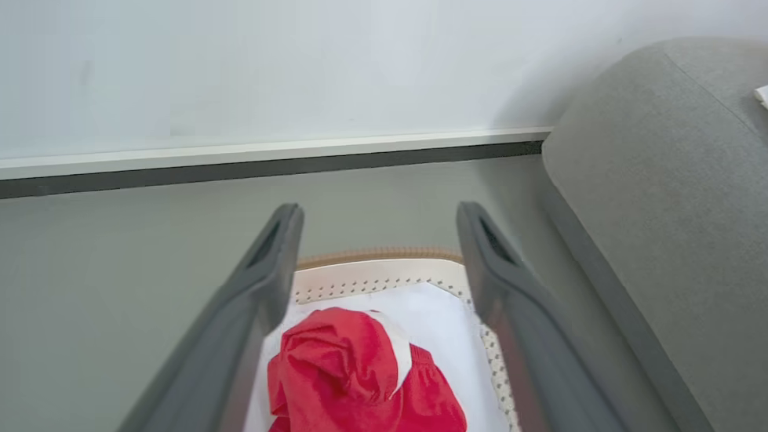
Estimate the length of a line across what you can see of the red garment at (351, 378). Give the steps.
Physical size ≈ 16.2 cm
Endpoints: (267, 378), (445, 378)
Size in the image = 445 - 267 = 178 px
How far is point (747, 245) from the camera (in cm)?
35.7
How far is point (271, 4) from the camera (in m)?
0.428
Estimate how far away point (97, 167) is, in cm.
51.8
